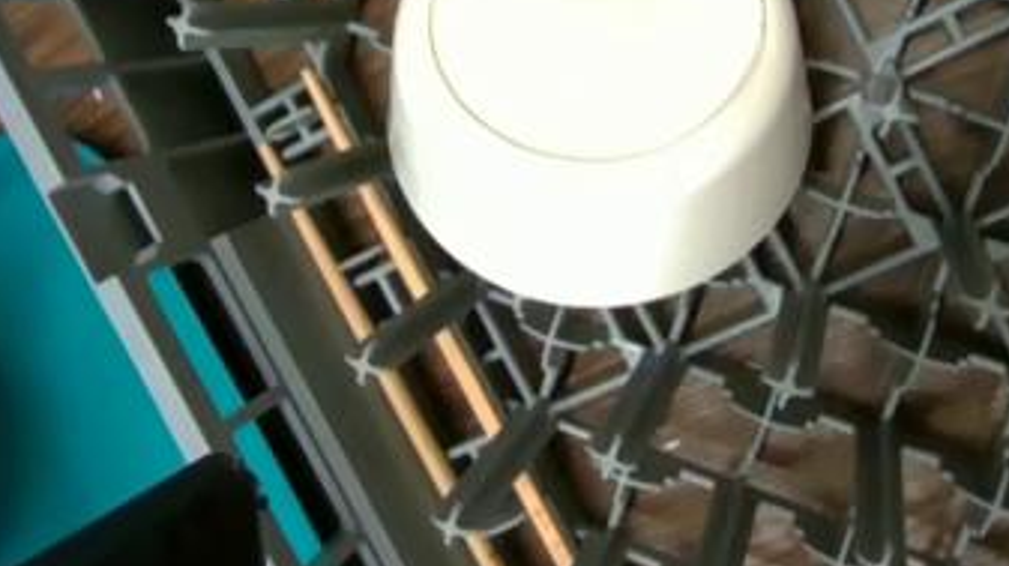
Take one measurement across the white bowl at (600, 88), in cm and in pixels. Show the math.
Actual size: about 9.8 cm
Edges: (393, 86), (803, 86)
Size in the image = 803 - 393 = 410 px
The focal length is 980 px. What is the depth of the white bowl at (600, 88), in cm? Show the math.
Depth = focal length * actual size / size in the image = 980 * 9.8 / 410 = 23.4 cm
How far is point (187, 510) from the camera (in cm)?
8.1
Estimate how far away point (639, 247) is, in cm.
23.1
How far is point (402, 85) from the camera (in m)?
0.231
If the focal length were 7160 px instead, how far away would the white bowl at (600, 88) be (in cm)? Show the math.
Depth = focal length * actual size / size in the image = 7160 * 9.8 / 410 = 171.1 cm
